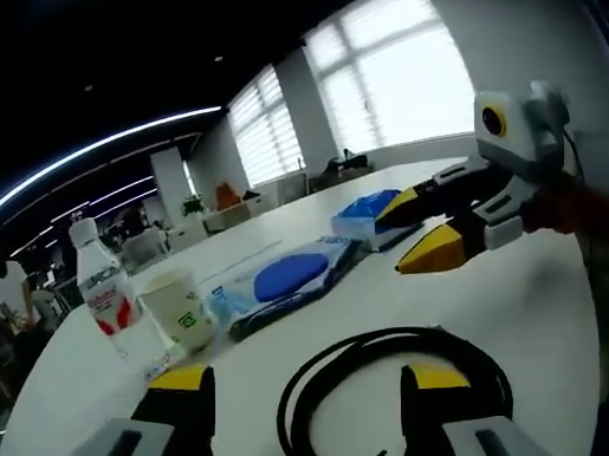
I want the one farther from the camera, pixel (357, 391) or pixel (339, 437).
pixel (357, 391)
please estimate depth for pixel (128, 130)
Give it in meters. Leave out the unit.
3.37
Pixel (258, 141) or pixel (447, 154): which one is farther away from the camera?
pixel (258, 141)
What's the z-distance of pixel (442, 65) from the camera? Give it in meters. Leave out the unit.
1.80
What's the distance to pixel (361, 310) from the camera position? Give it in meters. Leave out the unit.
0.23
Compute the norm of the vector from pixel (357, 391) to pixel (361, 310). Give it in meters. Leave out the unit.
0.10
